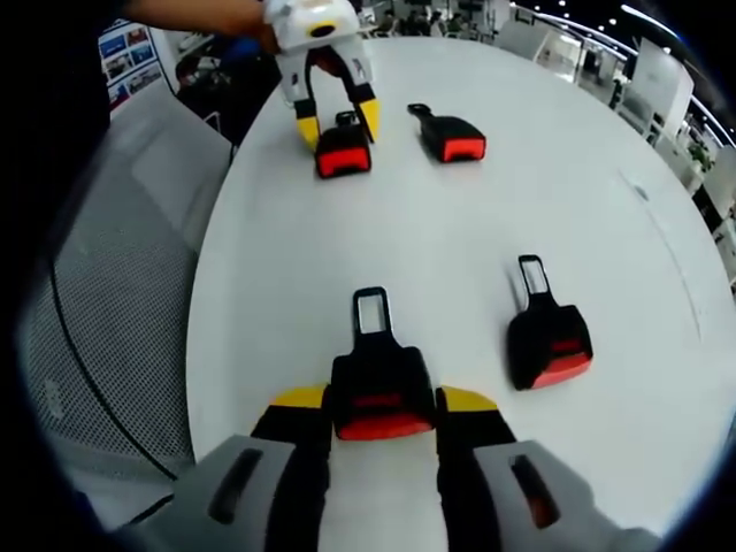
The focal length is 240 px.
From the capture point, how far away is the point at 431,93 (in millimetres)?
309

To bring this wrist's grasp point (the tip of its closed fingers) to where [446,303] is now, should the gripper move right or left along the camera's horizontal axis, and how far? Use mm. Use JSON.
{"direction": "right", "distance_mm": 39}

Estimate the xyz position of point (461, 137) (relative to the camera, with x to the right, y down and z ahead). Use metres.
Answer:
(0.077, -0.133, 0.185)

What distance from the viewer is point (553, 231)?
165mm

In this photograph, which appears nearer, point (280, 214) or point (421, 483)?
point (421, 483)

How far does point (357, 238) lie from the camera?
17.7cm

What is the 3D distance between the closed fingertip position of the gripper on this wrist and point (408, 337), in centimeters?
3.5

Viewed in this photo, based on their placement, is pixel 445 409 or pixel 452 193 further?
pixel 452 193

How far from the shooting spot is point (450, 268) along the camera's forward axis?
15.9 centimetres

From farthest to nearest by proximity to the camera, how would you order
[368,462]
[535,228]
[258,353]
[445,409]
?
[535,228], [258,353], [368,462], [445,409]

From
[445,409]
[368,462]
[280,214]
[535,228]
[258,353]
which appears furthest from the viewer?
[280,214]

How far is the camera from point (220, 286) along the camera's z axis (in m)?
0.171

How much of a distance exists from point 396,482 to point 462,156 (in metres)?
0.261

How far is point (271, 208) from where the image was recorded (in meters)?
0.204

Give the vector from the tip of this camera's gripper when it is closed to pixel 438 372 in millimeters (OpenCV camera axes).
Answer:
(31, -10, 4)

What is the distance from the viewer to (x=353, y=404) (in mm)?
104

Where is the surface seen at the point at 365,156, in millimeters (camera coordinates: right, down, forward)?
(-11, -109, 193)

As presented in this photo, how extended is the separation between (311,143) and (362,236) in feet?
0.424

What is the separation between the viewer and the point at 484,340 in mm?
134

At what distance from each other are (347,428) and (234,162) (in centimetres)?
33.9

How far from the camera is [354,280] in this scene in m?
0.161

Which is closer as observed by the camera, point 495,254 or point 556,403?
point 556,403

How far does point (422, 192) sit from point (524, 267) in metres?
0.103

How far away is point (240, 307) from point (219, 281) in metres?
0.040

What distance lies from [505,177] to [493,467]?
23.4cm

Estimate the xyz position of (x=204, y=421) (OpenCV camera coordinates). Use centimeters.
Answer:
(-12.7, 10.2, 12.1)

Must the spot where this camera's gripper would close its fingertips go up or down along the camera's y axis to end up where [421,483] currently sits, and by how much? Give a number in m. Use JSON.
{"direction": "down", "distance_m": 0.051}
